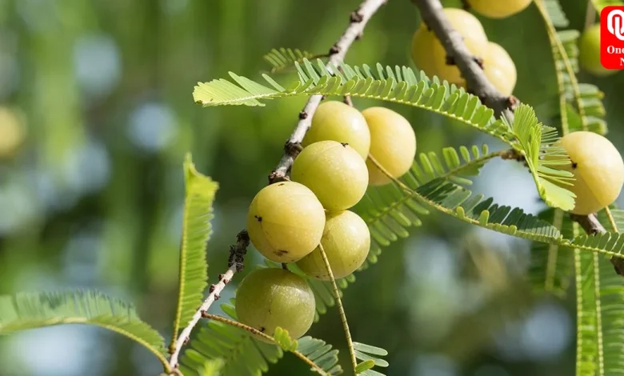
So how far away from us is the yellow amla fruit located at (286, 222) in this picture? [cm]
Somewhere near 34.9 centimeters.

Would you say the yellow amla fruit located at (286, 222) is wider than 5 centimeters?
No

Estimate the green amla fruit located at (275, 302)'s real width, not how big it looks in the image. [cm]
Somewhere near 2.8 centimeters.

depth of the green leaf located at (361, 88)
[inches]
Close to 14.8 inches.

